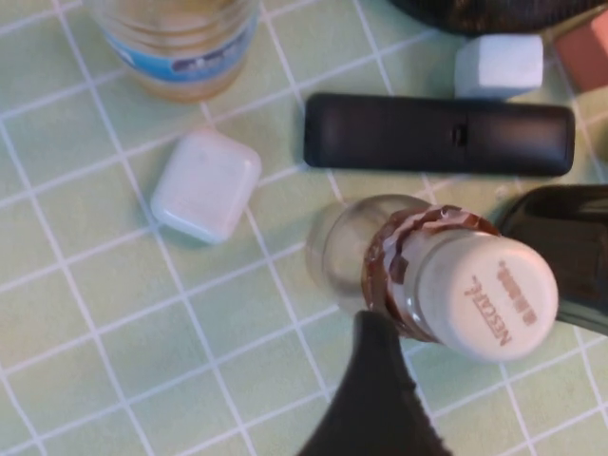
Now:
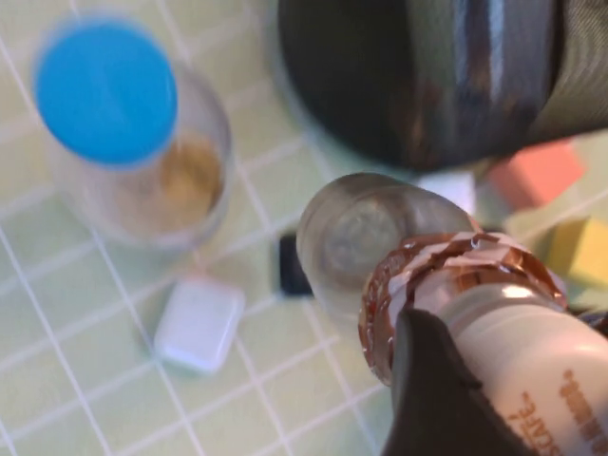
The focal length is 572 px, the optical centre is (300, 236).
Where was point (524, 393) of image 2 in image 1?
moved
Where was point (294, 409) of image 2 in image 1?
[307, 297]
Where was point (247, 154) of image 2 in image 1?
out of view
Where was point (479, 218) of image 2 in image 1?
[542, 94]
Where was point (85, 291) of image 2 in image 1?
[72, 138]
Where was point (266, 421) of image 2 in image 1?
[274, 306]
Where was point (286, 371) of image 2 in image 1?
[301, 254]
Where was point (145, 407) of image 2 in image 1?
[138, 278]
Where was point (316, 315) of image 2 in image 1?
[341, 193]
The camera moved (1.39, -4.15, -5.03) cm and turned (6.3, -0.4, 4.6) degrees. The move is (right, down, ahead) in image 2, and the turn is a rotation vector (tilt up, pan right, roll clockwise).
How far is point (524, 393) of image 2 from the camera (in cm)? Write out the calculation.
In image 1: it moved, so can't triangulate
Depth ≈ 9.4 cm
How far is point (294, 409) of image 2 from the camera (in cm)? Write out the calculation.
In image 1: (307, 297)
Lens distortion: small
Corrected for the turn = (307, 297) rotated by (-6.3, 0.4, -4.6) degrees = (319, 361)
Shift in y = 361 − 409 = -48 px
Pixels from centre = 361 − 236 = 125 px
Depth = (focal length × move down − pixels from centre × move ahead) ÷ shift = (572 × (-4.15) − 125 × (-5.03)) ÷ (-48) = (-2373.8 − (-628.75)) ÷ (-48) = -1745.05 ÷ (-48) = 36.4 cm
